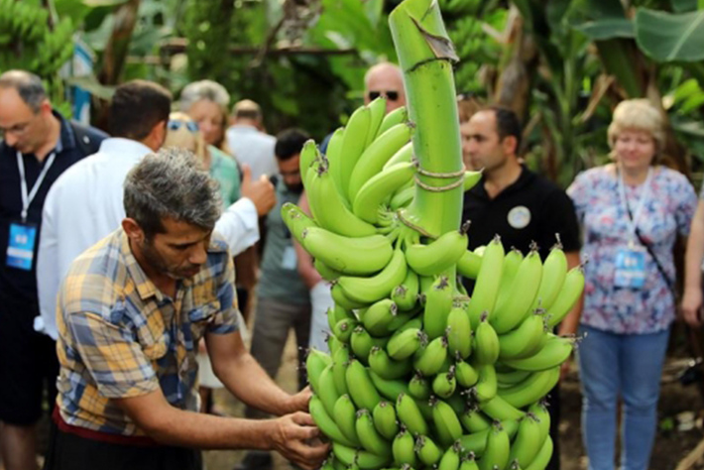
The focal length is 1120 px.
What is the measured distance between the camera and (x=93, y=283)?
2.71 metres

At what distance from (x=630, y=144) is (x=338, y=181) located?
8.16 ft

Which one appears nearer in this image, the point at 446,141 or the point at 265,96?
the point at 446,141

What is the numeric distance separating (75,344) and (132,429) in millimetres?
310

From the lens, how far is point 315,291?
489 cm

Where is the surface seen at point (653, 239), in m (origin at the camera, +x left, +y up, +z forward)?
(-1.24, -0.02, 4.57)

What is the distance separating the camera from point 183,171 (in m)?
2.65

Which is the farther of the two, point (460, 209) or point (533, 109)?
point (533, 109)

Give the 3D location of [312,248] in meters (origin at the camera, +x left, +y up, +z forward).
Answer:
(0.08, -0.03, 2.24)

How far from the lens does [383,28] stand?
22.4 feet

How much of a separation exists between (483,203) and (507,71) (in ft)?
7.22

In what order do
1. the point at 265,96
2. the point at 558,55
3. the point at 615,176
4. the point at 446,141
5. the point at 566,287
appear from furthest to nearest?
the point at 265,96 → the point at 558,55 → the point at 615,176 → the point at 566,287 → the point at 446,141

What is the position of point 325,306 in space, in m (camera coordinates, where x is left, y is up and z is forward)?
(0.11, -0.31, 4.81)

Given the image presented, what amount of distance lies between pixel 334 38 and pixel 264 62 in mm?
793

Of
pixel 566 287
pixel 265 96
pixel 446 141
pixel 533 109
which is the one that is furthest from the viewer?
pixel 265 96

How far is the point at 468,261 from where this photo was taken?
2.42m

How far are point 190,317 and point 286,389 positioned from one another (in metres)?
4.12

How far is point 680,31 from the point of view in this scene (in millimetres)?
5163

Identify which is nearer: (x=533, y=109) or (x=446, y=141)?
(x=446, y=141)

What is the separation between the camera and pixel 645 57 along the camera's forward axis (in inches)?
235

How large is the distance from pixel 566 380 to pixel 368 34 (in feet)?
8.45

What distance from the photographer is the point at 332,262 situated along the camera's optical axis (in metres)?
2.24

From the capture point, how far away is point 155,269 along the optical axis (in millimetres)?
2774
